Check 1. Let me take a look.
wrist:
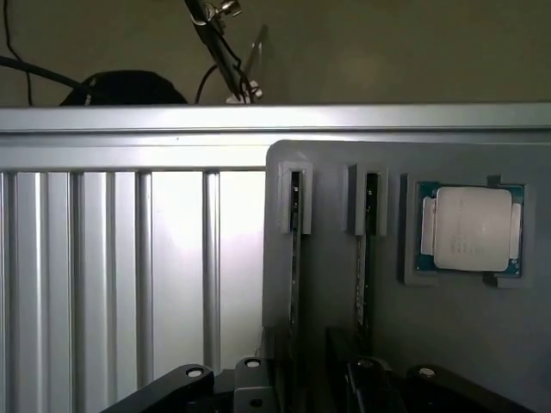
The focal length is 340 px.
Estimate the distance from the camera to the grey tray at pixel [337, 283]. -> The depth is 180 mm.
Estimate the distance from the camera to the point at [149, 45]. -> Looks like 1060 mm.
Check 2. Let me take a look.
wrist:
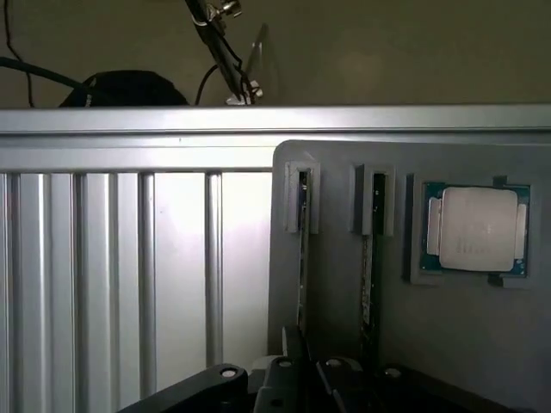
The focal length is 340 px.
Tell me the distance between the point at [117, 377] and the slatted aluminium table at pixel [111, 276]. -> Best guess: 60 mm.
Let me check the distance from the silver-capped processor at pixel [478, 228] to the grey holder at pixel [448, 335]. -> roughly 61 mm
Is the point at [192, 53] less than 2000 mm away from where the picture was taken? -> Yes.
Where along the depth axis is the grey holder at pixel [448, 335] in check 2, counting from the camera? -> I'd estimate 181 mm.
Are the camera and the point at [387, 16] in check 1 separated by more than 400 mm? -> Yes.
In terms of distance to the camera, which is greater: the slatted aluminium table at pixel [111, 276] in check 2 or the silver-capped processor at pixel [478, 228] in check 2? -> The slatted aluminium table is more distant.
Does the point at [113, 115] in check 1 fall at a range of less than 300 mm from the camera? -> Yes.
